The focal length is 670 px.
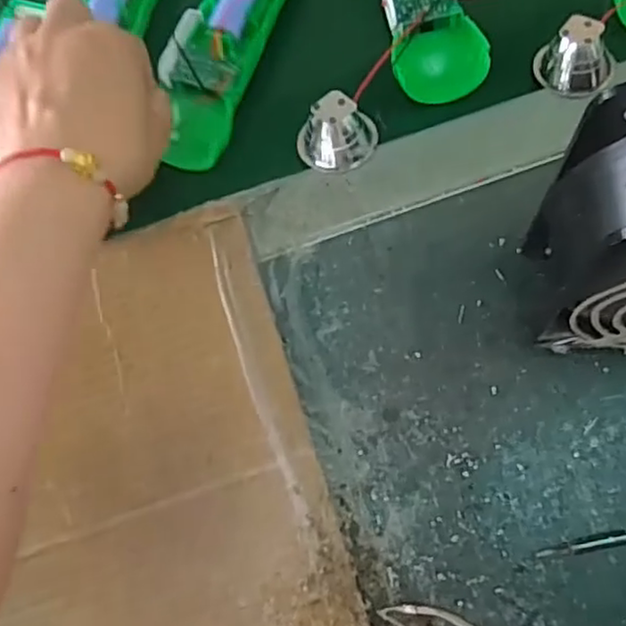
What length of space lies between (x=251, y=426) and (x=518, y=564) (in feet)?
0.451

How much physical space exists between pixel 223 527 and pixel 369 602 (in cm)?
7.3

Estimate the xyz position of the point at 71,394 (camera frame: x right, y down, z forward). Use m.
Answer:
(-0.115, 0.039, 0.333)

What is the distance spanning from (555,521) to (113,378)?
0.219 m

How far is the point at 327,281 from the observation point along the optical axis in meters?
0.343

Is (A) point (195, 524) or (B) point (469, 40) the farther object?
(B) point (469, 40)

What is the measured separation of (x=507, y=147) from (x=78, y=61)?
21.1 centimetres

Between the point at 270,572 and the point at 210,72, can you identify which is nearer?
the point at 270,572

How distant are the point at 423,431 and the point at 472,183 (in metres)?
0.131

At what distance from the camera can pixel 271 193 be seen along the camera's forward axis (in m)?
0.358

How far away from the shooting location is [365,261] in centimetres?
34.4

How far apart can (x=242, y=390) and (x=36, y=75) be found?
0.536 ft

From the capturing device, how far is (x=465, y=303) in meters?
0.331

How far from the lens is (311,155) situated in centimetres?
36.1

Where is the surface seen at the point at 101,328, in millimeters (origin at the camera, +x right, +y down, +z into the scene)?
(-104, 7, 342)

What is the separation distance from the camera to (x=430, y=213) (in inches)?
13.60

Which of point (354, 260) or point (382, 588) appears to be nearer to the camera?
point (382, 588)

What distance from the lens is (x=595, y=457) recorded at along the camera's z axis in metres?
0.305

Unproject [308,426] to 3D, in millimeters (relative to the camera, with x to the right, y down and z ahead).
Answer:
(-1, 54, 321)

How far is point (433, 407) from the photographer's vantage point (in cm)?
32.2

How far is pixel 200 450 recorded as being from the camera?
0.322m
